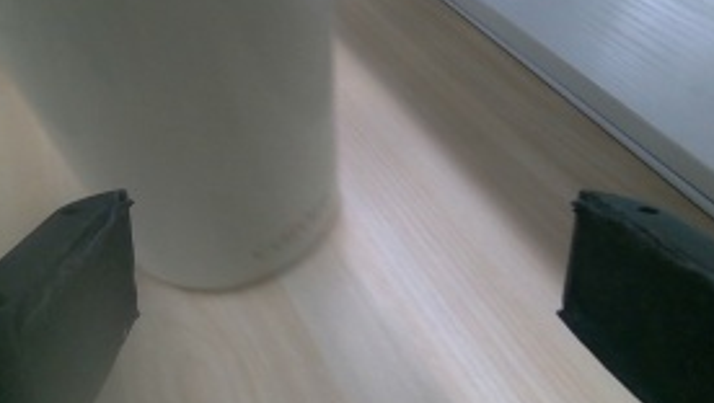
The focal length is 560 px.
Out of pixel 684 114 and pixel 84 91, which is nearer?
pixel 84 91

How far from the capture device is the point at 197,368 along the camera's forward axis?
0.159 m

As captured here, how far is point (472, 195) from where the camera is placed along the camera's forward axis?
19.3 centimetres

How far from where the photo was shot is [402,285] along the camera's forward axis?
174 millimetres

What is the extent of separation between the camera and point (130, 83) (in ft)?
0.341

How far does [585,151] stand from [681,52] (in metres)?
0.050

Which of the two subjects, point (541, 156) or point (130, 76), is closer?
point (130, 76)

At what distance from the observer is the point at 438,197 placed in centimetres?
19.3

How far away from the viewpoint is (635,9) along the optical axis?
0.739 feet

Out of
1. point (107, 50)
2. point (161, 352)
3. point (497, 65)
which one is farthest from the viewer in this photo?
point (497, 65)

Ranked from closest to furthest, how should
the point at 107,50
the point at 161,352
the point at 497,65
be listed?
the point at 107,50
the point at 161,352
the point at 497,65

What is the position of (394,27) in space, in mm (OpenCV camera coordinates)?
(16, -78, 251)

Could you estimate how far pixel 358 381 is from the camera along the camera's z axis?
156 mm

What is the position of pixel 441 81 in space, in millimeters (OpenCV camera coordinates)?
(33, -48, 228)

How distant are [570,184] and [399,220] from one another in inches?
2.30

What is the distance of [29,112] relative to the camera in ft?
0.741

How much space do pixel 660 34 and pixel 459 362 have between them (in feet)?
0.477

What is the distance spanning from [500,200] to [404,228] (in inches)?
1.32

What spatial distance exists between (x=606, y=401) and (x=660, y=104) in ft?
0.326

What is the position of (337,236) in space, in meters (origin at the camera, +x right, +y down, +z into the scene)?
(-0.007, 0.011, 0.185)

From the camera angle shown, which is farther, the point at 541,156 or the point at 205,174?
the point at 541,156

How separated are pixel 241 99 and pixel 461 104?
0.122m

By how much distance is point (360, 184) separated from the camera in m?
0.198
